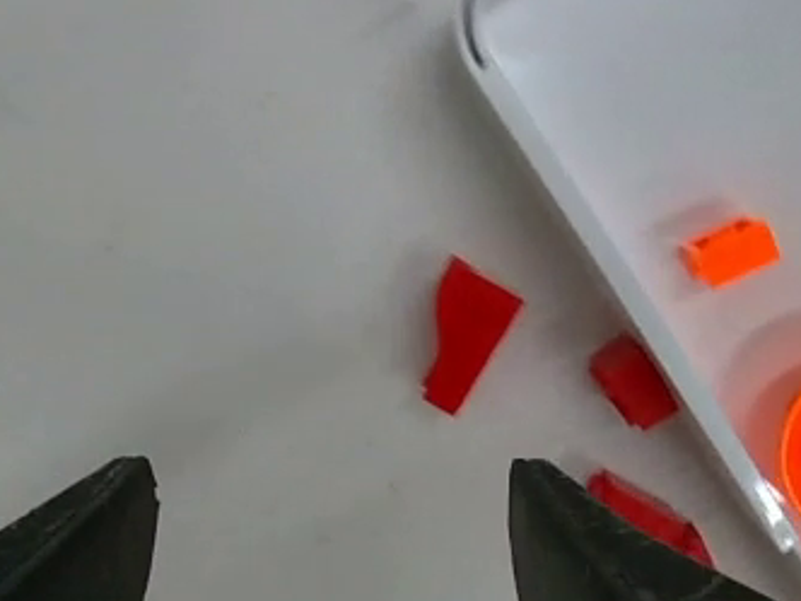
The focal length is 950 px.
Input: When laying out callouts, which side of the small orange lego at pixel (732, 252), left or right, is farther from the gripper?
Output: Right
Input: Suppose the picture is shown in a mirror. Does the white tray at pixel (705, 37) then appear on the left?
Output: Yes
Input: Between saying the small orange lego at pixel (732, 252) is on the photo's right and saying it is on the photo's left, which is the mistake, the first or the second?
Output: The second
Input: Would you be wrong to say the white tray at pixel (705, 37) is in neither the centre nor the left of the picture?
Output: No
